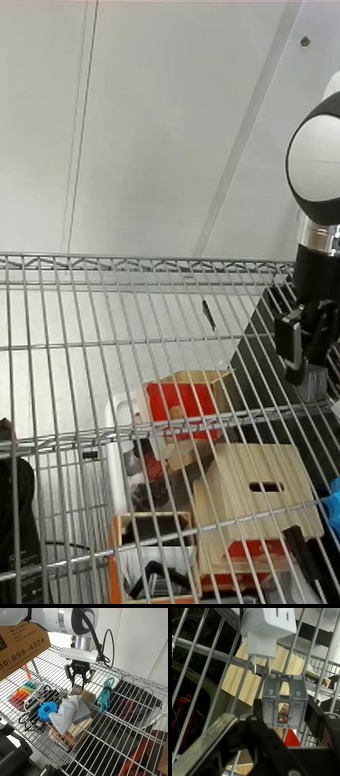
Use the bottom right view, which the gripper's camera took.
- Say whether the white plug adapter at <266, 633> is located less than 0.089 meters from the camera that shot this. Reply YES or NO.
- NO
- I'm wondering how far pixel <311, 754> is from the white plug adapter at <266, 633>.
- Just about 0.116 meters.
- Camera distance of pixel <299, 750>?
- 0.095 meters or so.
- If you stretched a string from pixel <246, 726> straight to pixel <326, 769>, how long would it be?
- Looks like 0.060 meters.
- How far off is pixel <311, 754> from whoever took this picture?
- Pixel <311, 754> sits about 0.091 meters away.
- depth from camera for pixel <294, 735>
- It's roughly 0.356 meters from the lens.
- Report the depth value at pixel <326, 769>.
- It's roughly 0.081 meters from the lens.
- What is the distance between pixel <246, 761> and pixel <268, 750>, measured point to point?
- Best guess: 0.297 meters.
